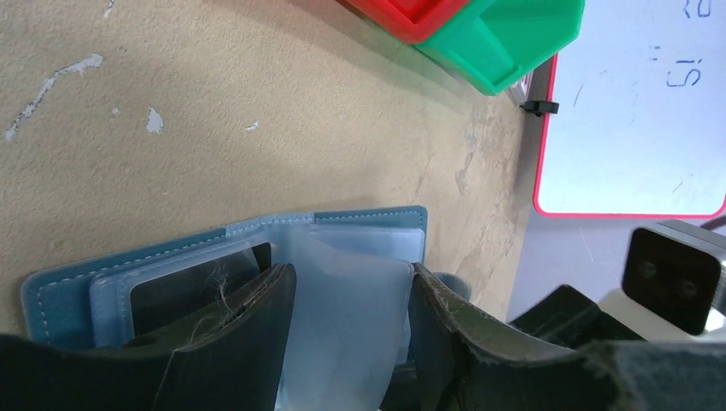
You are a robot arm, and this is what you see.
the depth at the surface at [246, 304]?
3.8 inches
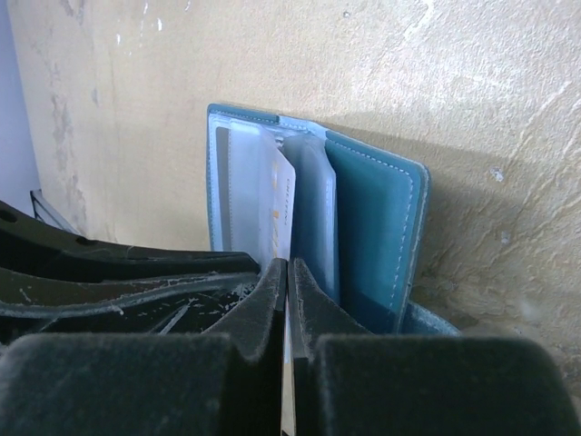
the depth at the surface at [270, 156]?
6.1 inches
